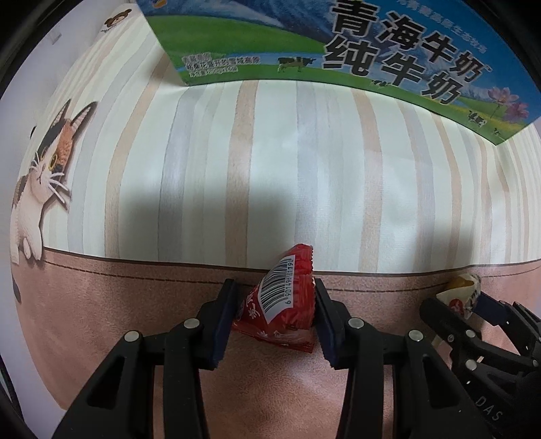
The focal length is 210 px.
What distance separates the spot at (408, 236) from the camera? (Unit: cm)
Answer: 12 cm
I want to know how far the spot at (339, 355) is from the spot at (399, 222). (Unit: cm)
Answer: 10 cm
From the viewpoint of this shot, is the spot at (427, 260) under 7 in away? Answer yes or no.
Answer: yes
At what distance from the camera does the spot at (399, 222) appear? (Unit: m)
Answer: 0.12 m
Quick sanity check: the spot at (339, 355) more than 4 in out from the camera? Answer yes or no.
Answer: no
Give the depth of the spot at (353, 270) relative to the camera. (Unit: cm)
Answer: 12 cm
